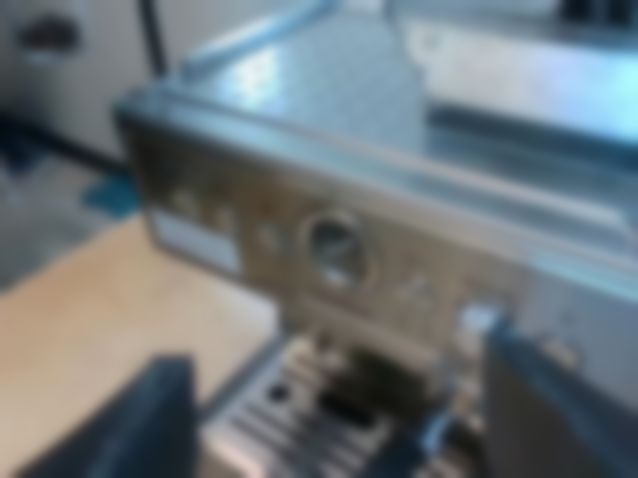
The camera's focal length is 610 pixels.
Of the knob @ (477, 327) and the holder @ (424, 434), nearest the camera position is the knob.
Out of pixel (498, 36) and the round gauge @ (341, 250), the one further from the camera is the round gauge @ (341, 250).
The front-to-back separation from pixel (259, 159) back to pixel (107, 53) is 1722 millimeters.
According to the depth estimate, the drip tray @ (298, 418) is 486 millimeters from the camera.
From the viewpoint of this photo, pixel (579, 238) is 213 millimeters away.
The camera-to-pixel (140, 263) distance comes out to 752 millimeters.
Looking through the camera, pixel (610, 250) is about 206 millimeters away.
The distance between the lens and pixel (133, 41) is 1897 millimeters.
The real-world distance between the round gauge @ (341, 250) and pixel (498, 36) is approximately 114 millimeters.
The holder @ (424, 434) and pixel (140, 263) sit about 505 millimeters from each other.
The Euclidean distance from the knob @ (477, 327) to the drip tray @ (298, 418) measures 279 millimeters.
